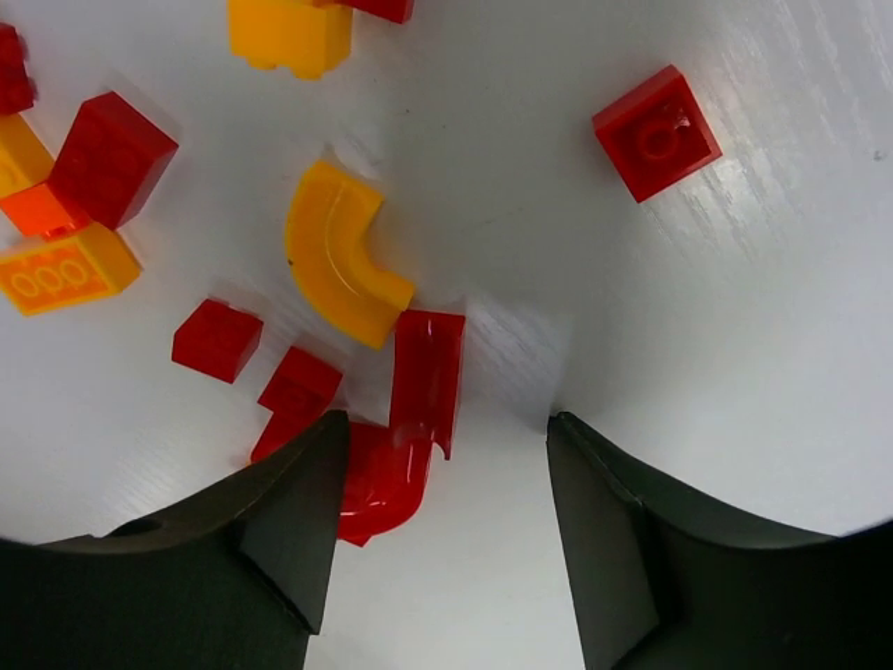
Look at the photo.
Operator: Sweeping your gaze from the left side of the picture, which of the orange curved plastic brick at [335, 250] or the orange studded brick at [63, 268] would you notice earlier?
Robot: the orange studded brick
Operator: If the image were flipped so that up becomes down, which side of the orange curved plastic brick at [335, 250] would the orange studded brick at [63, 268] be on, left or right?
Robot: left
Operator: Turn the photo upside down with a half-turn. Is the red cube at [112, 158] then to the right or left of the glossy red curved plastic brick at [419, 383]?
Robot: right
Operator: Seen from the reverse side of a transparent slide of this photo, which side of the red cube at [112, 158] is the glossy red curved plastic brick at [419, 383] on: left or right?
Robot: left
